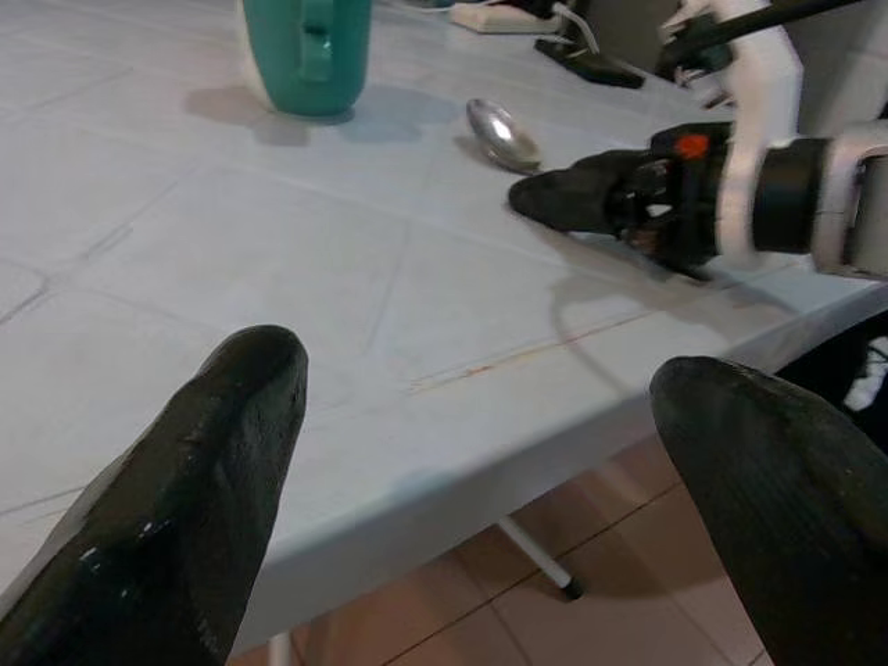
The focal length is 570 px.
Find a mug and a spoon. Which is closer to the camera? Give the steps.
Mug: pixel (307, 56), depth ≈ 30.3 cm
Spoon: pixel (504, 135), depth ≈ 34.6 cm
Compare the depths: 30.3 < 34.6
Answer: mug
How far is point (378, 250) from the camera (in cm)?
24.1
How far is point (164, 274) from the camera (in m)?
0.202
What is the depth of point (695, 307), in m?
0.249
